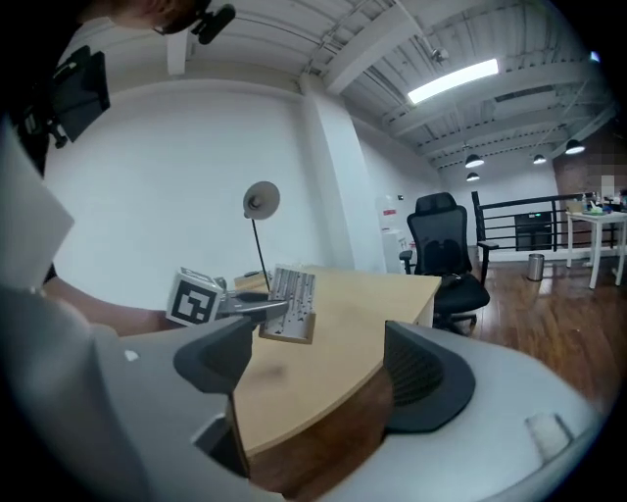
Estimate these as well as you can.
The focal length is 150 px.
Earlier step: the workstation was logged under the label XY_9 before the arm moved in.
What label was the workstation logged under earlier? It was XY_9.
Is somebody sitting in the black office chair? No, the black office chair is empty.
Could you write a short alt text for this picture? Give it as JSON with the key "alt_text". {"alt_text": "Wide-angle view past dark gripper fingers of a pale wooden desk with a lamp, and a black office chair in a white-walled room"}
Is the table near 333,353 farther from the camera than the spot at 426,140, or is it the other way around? The spot at 426,140.
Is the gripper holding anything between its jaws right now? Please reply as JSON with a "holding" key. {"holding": null}
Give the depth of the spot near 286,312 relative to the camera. 215 mm.
